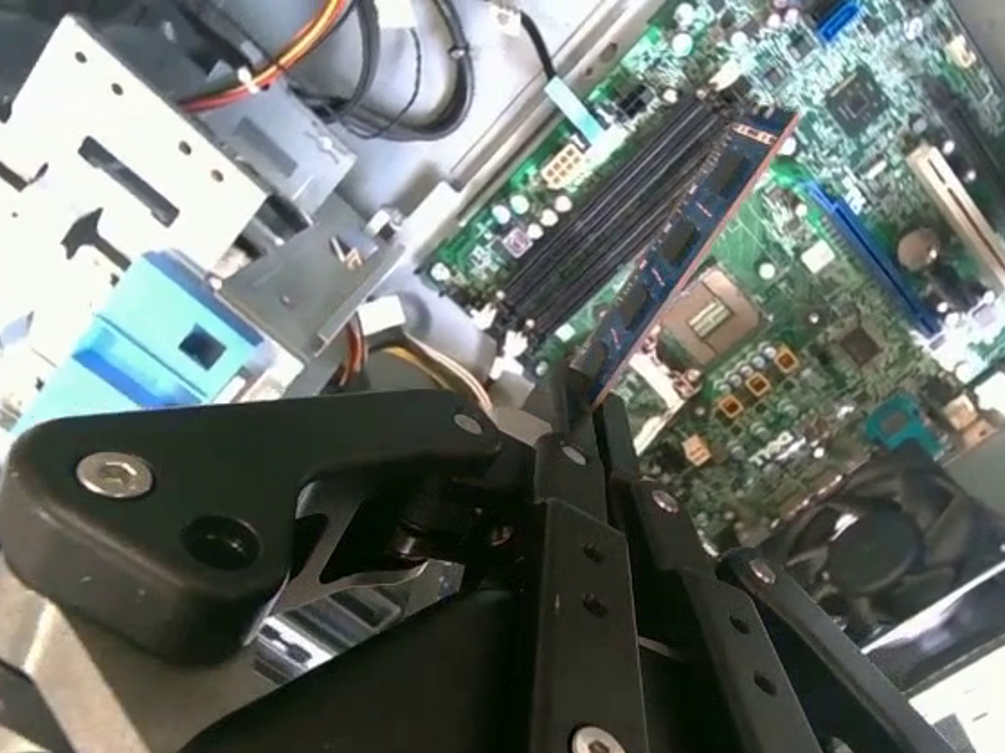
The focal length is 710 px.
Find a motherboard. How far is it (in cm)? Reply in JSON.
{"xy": [910, 238], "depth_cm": 33.9}
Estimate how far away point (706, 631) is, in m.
0.086
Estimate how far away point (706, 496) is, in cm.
41.2
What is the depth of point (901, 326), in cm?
36.5
